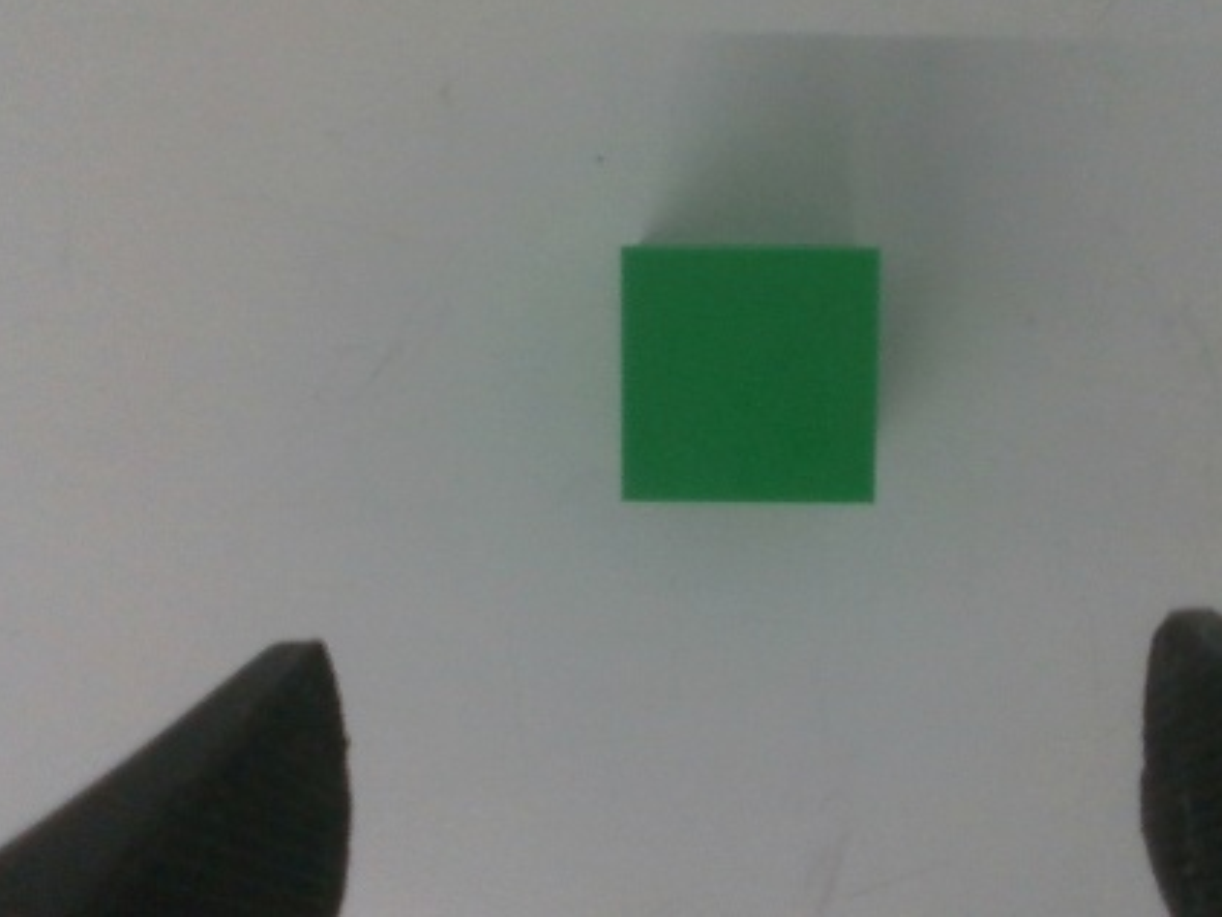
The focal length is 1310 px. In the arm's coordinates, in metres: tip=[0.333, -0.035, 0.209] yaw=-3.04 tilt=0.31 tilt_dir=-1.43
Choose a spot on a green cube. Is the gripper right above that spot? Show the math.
Green cube: at (753, 372)
Spot straight below the gripper: (757, 500)
Offset right in the image ~ 0.000 m
Offset up in the image ~ 0.024 m
Image right, in the arm's axes = (cos(yaw), sin(yaw)) = (cos(-3.04), sin(-3.04)) = (-0.995, -0.101)
Image up, in the arm's axes = (-sin(yaw), cos(yaw)) = (0.101, -0.995)
Move = offset right * image right + offset up * image up = 0.000 * (-0.995, -0.101) + 0.024 * (0.101, -0.995) = (0.002, -0.024) m
Goal = tip + move = (0.333, -0.035) + (0.002, -0.024) = (0.335, -0.059) m
Distance to move = sqrt(0.002**2 + (-0.024)**2) = 0.024 m
Lined up (within 0.02 m)? 0.024 >= 0.02, so no
